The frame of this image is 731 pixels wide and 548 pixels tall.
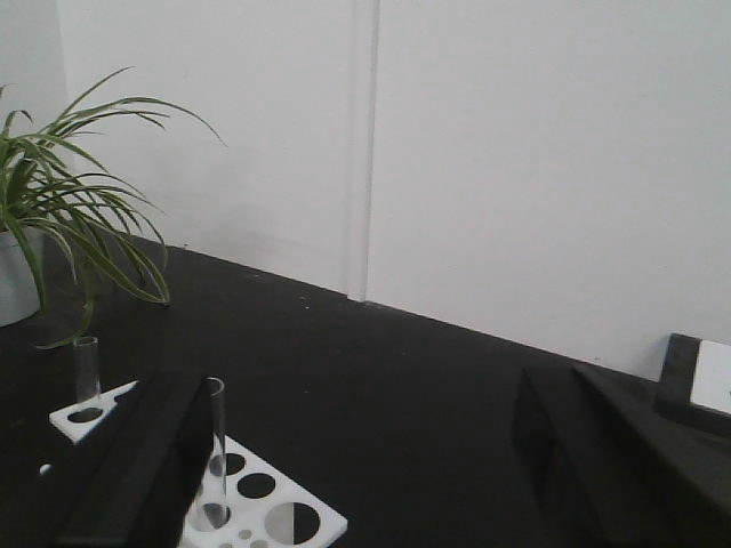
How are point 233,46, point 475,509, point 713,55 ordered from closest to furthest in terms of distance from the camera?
1. point 475,509
2. point 713,55
3. point 233,46

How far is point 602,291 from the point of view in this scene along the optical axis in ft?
2.31

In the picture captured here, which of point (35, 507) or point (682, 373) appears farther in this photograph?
point (682, 373)

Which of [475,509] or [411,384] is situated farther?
[411,384]

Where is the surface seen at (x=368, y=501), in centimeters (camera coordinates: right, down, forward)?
(0.3, 20.5, 46.9)

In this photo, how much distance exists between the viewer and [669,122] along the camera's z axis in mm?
624

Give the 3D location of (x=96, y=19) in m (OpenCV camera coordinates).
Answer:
(-0.507, -0.446, 1.078)

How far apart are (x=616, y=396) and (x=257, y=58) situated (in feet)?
2.93

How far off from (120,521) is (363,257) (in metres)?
0.80

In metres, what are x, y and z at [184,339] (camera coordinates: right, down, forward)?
(-0.232, 0.110, 0.729)

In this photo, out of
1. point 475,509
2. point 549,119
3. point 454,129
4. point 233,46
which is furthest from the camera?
point 233,46

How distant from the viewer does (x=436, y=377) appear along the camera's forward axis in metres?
0.67

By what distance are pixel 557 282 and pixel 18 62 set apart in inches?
41.63

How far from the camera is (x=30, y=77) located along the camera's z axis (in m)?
1.11

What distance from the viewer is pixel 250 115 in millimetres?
932

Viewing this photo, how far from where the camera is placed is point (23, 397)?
582mm

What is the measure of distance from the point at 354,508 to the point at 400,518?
0.04m

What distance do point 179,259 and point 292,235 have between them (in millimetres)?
238

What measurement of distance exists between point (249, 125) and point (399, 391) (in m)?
0.53

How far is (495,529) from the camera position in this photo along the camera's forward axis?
0.45 metres

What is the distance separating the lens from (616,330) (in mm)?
706

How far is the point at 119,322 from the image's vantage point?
2.510 feet

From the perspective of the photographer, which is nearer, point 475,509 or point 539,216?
point 475,509
